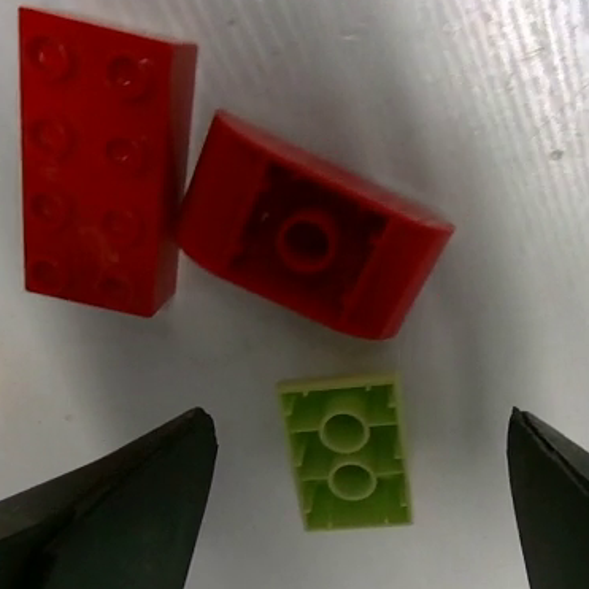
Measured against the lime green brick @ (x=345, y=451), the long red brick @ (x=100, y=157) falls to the left in the image.
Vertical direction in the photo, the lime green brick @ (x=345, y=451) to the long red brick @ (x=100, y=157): up.
